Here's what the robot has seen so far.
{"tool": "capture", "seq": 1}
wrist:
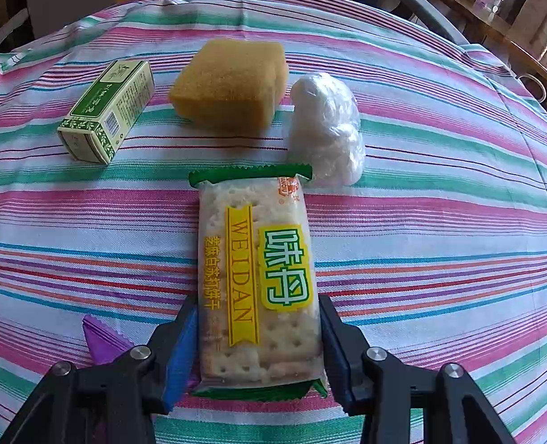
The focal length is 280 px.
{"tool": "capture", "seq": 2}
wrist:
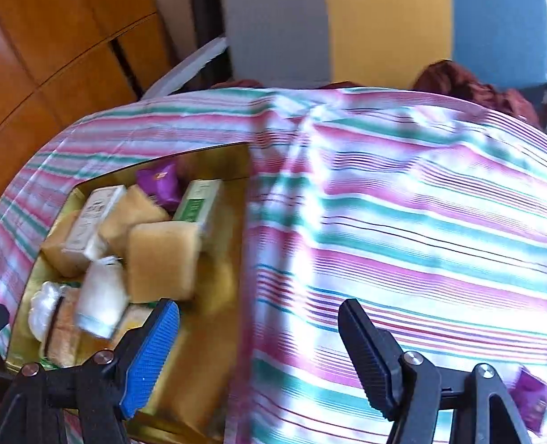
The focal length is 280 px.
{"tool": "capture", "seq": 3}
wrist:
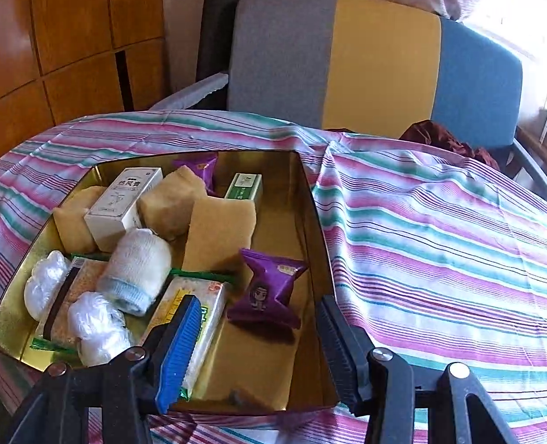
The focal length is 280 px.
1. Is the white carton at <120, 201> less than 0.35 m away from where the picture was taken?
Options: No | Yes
Yes
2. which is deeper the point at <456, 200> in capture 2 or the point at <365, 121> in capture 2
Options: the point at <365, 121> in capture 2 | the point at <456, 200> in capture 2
the point at <365, 121> in capture 2
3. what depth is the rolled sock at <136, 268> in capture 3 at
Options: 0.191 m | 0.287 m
0.191 m
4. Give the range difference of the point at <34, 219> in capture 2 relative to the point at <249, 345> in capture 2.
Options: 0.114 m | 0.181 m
0.181 m
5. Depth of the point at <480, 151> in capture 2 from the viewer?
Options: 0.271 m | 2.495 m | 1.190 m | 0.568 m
0.271 m
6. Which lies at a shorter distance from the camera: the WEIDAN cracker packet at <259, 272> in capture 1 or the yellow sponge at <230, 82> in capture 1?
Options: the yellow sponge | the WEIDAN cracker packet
the WEIDAN cracker packet
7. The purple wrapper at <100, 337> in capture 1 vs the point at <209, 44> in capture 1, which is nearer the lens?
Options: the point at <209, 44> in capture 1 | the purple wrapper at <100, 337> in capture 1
the purple wrapper at <100, 337> in capture 1
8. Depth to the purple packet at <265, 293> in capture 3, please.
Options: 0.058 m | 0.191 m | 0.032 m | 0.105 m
0.191 m
